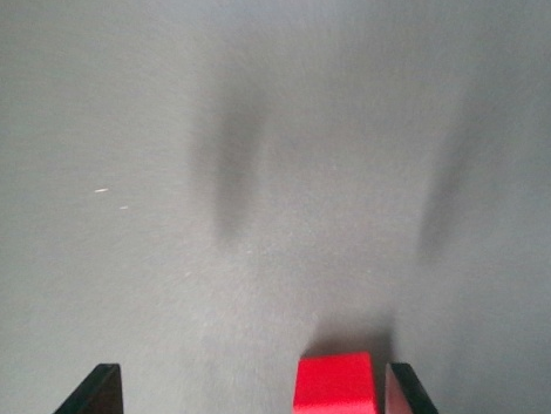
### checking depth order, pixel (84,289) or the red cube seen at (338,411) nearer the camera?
the red cube seen at (338,411)

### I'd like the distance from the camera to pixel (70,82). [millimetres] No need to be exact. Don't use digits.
two hundred one millimetres

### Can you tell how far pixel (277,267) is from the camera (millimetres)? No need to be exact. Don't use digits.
two hundred thirteen millimetres

